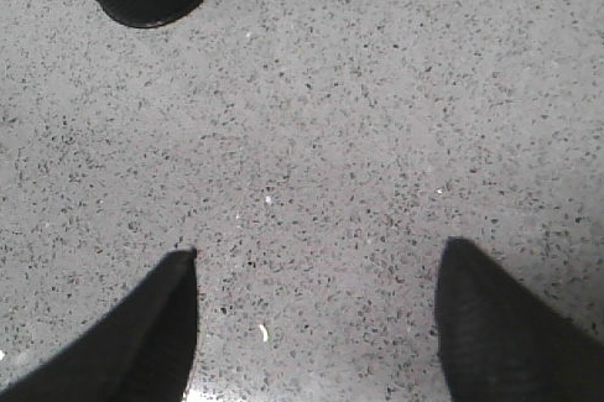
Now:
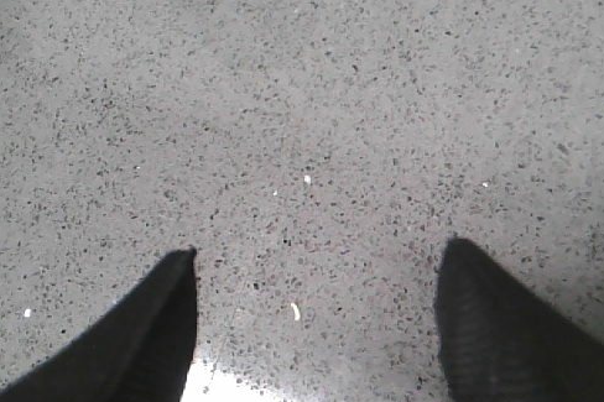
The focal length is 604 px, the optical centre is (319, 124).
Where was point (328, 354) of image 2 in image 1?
[298, 372]
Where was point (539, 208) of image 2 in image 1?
[492, 210]
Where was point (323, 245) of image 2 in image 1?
[287, 264]
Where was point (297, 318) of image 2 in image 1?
[265, 339]
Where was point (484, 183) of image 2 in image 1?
[439, 190]
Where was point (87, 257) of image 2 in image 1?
[55, 295]
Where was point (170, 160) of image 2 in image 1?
[132, 191]
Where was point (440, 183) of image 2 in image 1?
[396, 194]
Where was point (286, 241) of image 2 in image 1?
[251, 263]
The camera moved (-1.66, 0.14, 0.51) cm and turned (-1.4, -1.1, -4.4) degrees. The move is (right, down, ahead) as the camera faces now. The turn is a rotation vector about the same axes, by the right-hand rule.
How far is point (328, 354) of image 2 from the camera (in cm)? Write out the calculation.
Same point in image 1: (298, 372)
Lens distortion: small
With the camera's turn undone = (298, 372) rotated by (1.4, 1.1, 4.4) degrees = (292, 353)
Disparity in x = 292 − 328 = -36 px
Pixels from centre = 292 − 319 = -27 px
Depth = (focal length × move right − pixels from centre × move ahead) ÷ disparity = (604 × (-1.66) − (-27) × 0.51) ÷ (-36) = (-1002.64 − (-13.77)) ÷ (-36) = -988.87 ÷ (-36) = 27.5 cm
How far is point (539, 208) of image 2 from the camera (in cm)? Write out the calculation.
Same point in image 1: (492, 210)
Lens distortion: small
With the camera's turn undone = (492, 210) rotated by (1.4, 1.1, 4.4) degrees = (497, 209)
Disparity in x = 497 − 539 = -42 px
Pixels from centre = 497 − 319 = 178 px
Depth = (focal length × move right − pixels from centre × move ahead) ÷ disparity = (604 × (-1.66) − 178 × 0.51) ÷ (-42) = (-1002.64 − 90.78) ÷ (-42) = -1093.42 ÷ (-42) = 26.0 cm
